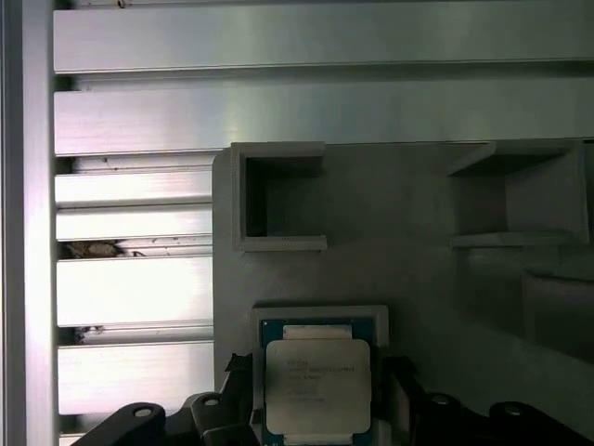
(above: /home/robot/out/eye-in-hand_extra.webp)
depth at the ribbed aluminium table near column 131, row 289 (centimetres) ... 17
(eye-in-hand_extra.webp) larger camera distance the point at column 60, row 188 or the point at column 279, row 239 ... point at column 60, row 188
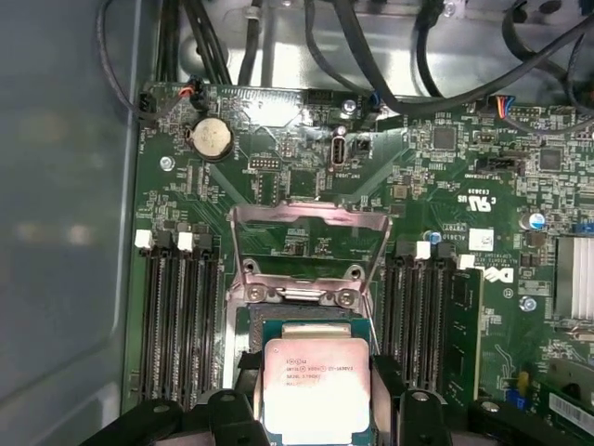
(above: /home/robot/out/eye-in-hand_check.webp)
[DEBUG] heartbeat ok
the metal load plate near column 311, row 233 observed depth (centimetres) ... 20
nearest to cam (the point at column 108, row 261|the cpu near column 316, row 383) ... cpu near column 316, row 383
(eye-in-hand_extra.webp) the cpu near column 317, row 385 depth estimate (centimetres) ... 15
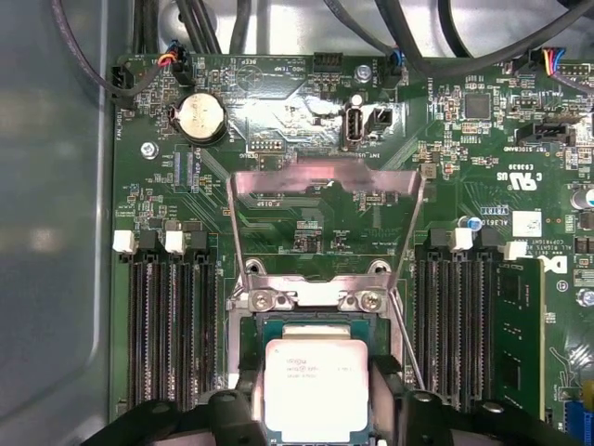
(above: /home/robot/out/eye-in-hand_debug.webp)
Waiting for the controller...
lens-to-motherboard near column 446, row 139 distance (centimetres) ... 17
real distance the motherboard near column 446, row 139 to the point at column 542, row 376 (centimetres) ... 10
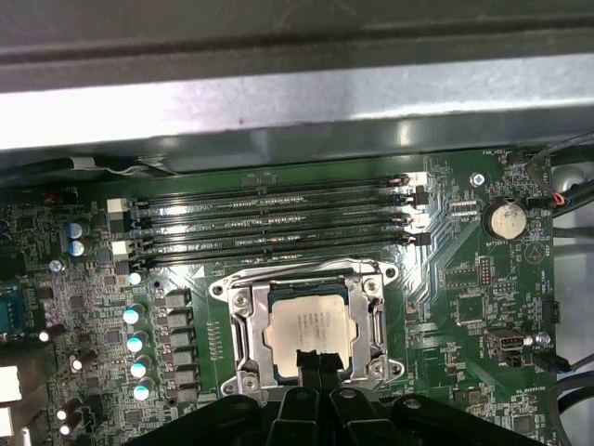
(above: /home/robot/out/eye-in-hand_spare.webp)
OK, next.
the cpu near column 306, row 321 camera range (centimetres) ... 20
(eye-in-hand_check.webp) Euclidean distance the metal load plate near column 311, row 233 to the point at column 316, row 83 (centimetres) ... 9
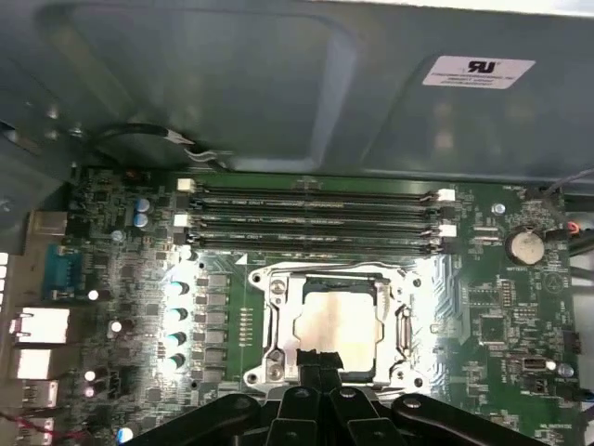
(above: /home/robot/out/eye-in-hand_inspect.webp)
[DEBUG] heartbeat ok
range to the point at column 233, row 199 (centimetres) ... 22
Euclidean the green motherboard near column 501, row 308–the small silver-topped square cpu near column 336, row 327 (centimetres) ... 10
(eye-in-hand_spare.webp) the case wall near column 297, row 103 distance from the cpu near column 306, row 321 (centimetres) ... 16
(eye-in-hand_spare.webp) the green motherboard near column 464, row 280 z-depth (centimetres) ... 21
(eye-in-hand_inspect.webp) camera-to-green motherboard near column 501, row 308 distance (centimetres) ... 22
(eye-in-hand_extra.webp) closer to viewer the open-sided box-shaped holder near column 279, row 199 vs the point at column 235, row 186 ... point at column 235, row 186
